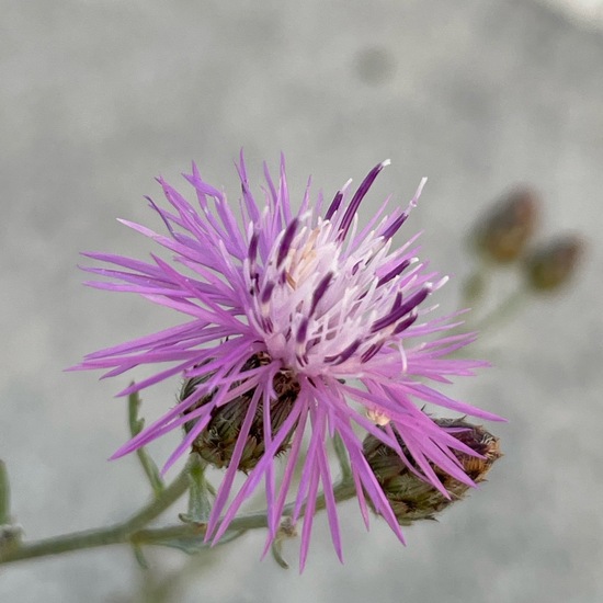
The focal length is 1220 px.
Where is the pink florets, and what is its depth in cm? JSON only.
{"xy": [299, 333], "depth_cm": 7.9}
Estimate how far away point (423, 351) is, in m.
0.087
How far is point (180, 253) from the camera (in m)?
0.081
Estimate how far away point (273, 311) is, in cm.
8.1
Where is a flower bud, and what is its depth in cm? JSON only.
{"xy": [420, 490], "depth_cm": 8.4}
